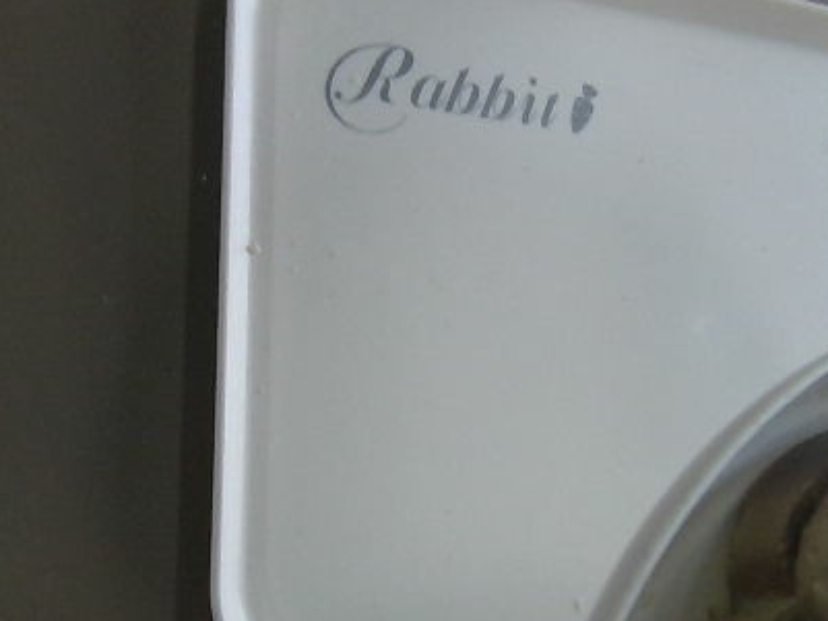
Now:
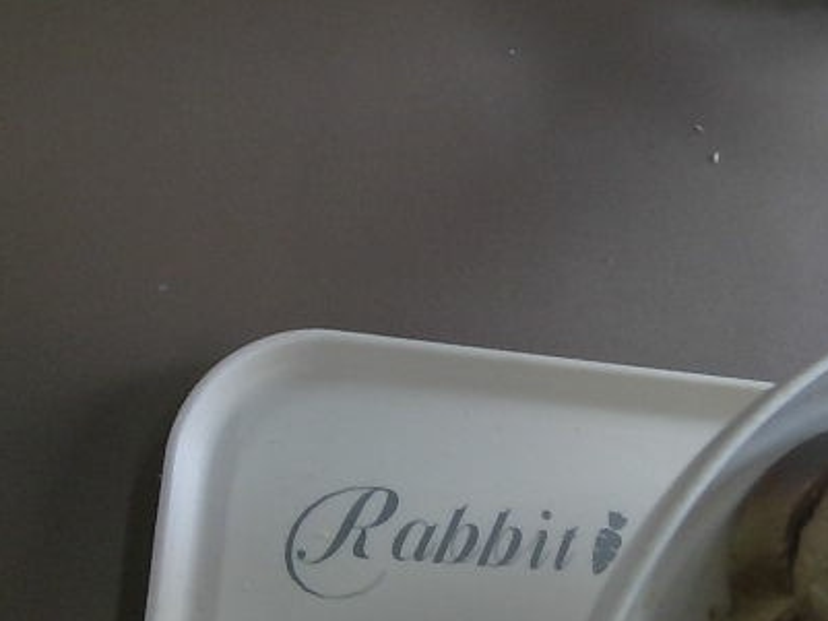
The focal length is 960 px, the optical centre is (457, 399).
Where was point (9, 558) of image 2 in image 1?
[97, 77]
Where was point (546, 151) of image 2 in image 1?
out of view
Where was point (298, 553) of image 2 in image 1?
[335, 94]
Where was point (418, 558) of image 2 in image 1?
[432, 106]
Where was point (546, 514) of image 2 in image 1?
[533, 81]
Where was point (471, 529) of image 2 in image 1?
[474, 87]
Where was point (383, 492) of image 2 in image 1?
[401, 50]
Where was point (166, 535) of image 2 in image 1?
[229, 60]
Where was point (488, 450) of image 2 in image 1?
[485, 25]
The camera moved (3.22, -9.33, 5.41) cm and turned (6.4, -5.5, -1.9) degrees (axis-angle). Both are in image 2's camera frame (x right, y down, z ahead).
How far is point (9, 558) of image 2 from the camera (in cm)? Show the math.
Match in image 1: (97, 77)
Lens distortion: small
Without the rotation = (97, 77) rotated by (-6.4, 5.5, 1.9) degrees = (216, 191)
Parallax in y = 191 - 558 = -367 px
Pixels from centre = 191 - 399 = -208 px
Depth = (focal length * move down - pixels from centre * move ahead) / parallax = (960 * (-9.33) - (-208) * 5.41) / (-367) = (-8956.8 - (-1125.28)) / (-367) = -7831.52 / (-367) = 21.3 cm
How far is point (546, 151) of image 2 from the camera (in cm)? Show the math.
Match in image 1: out of view, so can't triangulate
Estimated depth ≈ 27.1 cm
